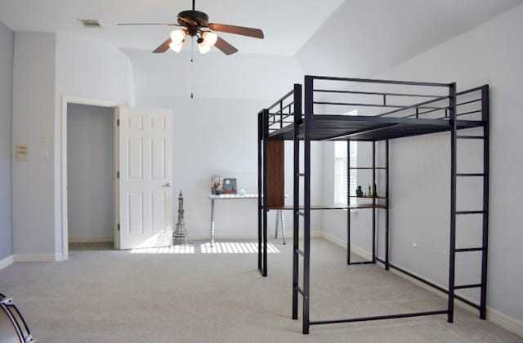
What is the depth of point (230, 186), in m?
6.383
